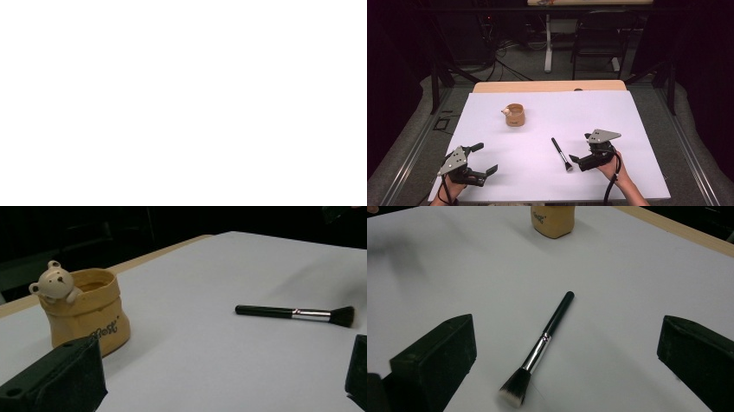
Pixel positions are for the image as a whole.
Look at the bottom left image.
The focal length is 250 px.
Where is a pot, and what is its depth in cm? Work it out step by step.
Pixel: (87, 309)
Endpoints: (49, 320), (120, 291)
Size in pixels = √((120 − 49)² + (320 − 291)²) = 77 px
Actual size ≈ 7.3 cm
Depth = focal length × actual size ÷ size in pixels = 250 × 7.3 ÷ 77 = 23.7 cm
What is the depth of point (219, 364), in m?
0.26
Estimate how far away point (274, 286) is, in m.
0.41
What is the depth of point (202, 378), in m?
0.24
